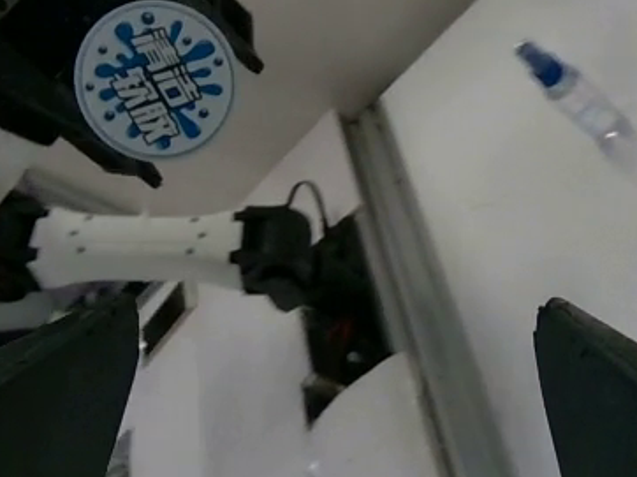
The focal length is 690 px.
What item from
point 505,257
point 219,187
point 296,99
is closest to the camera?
point 505,257

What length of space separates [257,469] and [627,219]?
46.5 centimetres

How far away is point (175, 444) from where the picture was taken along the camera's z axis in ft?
2.968

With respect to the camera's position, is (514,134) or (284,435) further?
(284,435)

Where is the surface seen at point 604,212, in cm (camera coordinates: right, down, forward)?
(22.9, -2.1, 53.9)

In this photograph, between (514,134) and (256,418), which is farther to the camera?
(256,418)

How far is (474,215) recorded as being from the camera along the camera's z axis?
0.652 metres

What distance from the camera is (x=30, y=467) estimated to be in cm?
10.4

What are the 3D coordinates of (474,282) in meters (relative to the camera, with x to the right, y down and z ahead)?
(0.141, 0.039, 0.619)

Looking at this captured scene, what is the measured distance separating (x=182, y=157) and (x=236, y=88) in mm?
36

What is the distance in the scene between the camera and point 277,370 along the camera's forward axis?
79.7 centimetres

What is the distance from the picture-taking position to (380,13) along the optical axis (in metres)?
0.849

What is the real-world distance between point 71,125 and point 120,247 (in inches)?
11.80

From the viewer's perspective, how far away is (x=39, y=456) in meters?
0.107

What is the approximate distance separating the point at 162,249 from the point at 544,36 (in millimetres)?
427

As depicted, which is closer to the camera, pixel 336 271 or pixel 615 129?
pixel 615 129

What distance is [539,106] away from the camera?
641mm

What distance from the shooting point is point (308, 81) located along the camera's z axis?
0.906 meters

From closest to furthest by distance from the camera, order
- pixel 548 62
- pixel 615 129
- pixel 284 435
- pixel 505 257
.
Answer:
pixel 548 62
pixel 615 129
pixel 505 257
pixel 284 435

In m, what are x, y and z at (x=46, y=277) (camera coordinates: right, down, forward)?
(-0.249, 0.035, 0.651)

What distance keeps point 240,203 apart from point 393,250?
1.210 feet

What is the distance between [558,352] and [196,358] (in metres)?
0.859

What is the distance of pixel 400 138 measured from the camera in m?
0.791
